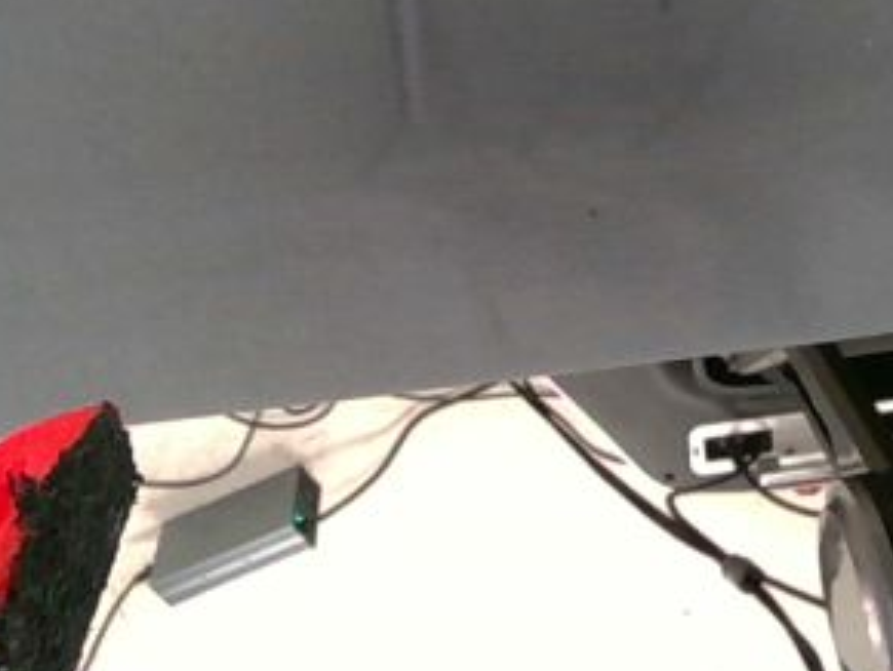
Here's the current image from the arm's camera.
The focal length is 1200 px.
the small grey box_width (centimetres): 10
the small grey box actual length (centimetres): 22
